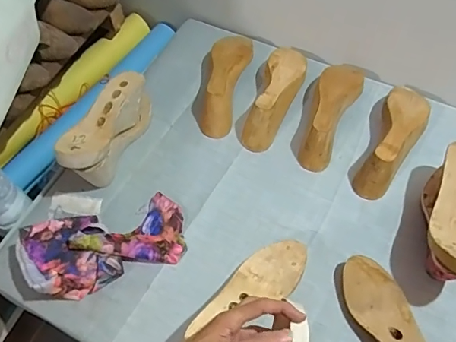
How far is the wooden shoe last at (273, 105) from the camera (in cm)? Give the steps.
Endpoints: (292, 49), (255, 152)
Actual size ≈ 21.0 cm
Size in pixels = √((292 - 255)² + (152 - 49)²) = 109 px
Focal length ≈ 430 px
Distance from the camera = focal length · actual size / size in pixels = 430 · 21.0 / 109 = 82.8 cm
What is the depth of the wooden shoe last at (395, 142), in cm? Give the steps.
Endpoints: (413, 90), (369, 199)
Actual size ≈ 21.1 cm
Size in pixels = √((413 - 369)² + (199 - 90)²) = 118 px
Distance from the camera = focal length · actual size / size in pixels = 430 · 21.1 / 118 = 76.9 cm
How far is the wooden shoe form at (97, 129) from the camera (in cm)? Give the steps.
Endpoints: (142, 74), (76, 173)
Actual size ≈ 21.2 cm
Size in pixels = √((142 - 76)² + (173 - 74)²) = 119 px
Distance from the camera = focal length · actual size / size in pixels = 430 · 21.2 / 119 = 76.6 cm
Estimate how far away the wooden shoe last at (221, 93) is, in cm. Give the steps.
Endpoints: (238, 36), (207, 136)
Actual size ≈ 20.8 cm
Size in pixels = √((238 - 207)² + (136 - 36)²) = 105 px
Distance from the camera = focal length · actual size / size in pixels = 430 · 20.8 / 105 = 85.2 cm
